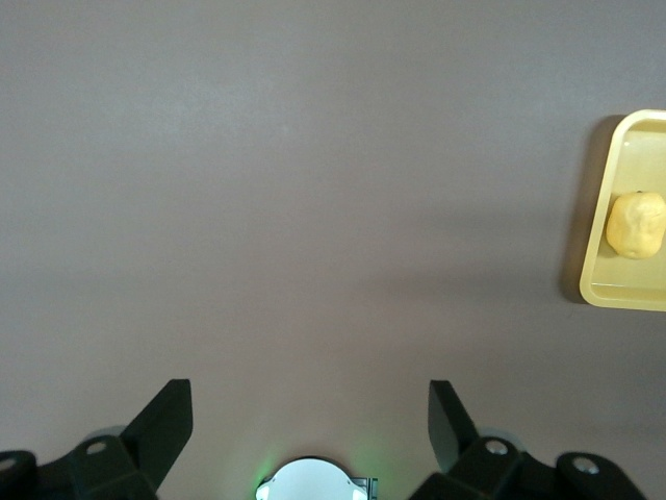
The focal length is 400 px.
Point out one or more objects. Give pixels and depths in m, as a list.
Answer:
- potato [637,225]: 0.517 m

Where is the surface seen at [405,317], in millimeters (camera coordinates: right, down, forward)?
(101, 92, 591)

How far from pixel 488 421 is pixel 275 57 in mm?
611

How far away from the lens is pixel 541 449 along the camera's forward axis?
2.058 ft

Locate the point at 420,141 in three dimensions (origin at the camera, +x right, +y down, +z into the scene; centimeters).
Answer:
(11.3, -15.1, 53.6)

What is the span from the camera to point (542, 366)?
0.60m

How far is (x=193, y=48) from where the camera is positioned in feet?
1.71

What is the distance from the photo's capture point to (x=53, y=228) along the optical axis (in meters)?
0.58

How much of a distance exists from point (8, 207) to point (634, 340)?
928mm

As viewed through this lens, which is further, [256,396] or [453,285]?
[256,396]

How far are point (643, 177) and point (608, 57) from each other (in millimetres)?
164

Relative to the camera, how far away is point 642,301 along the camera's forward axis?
553 mm

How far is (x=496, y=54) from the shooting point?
0.51m

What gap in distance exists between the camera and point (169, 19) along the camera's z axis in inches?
20.25

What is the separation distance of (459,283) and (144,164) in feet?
1.55

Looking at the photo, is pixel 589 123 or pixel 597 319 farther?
pixel 597 319

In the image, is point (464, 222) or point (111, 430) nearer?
point (464, 222)

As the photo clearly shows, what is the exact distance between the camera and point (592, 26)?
0.50 meters
